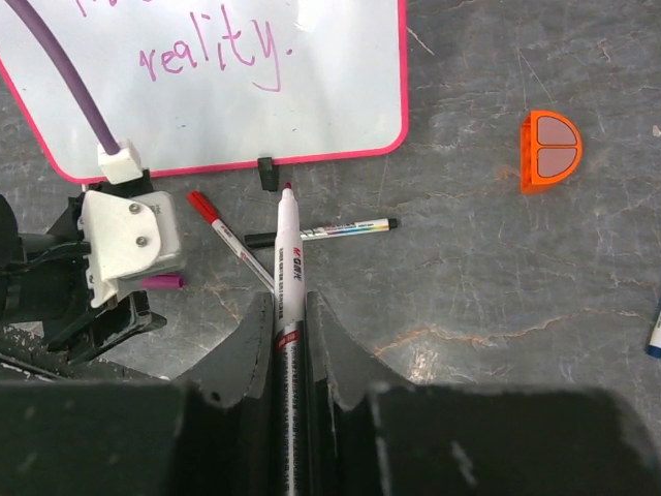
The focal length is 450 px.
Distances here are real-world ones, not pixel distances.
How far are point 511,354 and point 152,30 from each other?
0.40 m

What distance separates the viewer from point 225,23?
0.34 metres

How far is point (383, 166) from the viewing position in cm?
42.2

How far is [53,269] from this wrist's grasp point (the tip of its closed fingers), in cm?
19.1

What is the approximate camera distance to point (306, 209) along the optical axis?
1.396 ft

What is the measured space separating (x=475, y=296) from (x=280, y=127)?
0.736 feet

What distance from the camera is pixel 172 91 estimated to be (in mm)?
376

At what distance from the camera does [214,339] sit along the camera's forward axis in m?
0.42

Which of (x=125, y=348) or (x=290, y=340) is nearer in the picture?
(x=290, y=340)

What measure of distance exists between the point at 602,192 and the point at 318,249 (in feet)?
0.81

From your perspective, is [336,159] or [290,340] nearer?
[290,340]

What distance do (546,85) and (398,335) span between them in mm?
261

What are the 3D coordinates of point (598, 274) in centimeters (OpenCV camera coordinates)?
(22.2, 2.2, 38.5)

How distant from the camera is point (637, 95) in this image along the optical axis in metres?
0.40

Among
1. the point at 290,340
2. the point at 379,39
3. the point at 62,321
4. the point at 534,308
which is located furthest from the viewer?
the point at 534,308

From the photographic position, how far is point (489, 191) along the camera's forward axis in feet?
1.33

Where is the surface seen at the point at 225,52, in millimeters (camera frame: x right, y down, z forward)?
(-85, -158, 353)

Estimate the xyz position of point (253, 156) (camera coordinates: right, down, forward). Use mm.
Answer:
(-72, -84, 408)

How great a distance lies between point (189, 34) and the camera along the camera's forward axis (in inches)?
13.65

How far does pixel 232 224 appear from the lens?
43.2cm

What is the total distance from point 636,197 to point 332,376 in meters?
0.41

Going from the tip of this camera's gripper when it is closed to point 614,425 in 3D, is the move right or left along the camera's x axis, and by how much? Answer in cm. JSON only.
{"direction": "right", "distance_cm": 3.3}

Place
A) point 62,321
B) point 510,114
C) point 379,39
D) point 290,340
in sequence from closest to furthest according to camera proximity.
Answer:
point 290,340, point 62,321, point 379,39, point 510,114

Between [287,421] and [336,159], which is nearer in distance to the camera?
[287,421]

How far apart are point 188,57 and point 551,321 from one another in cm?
37.2

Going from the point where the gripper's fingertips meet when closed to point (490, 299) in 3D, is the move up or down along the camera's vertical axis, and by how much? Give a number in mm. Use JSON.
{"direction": "down", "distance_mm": 26}

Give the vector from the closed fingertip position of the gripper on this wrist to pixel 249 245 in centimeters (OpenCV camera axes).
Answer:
(-6.5, -2.0, 27.2)
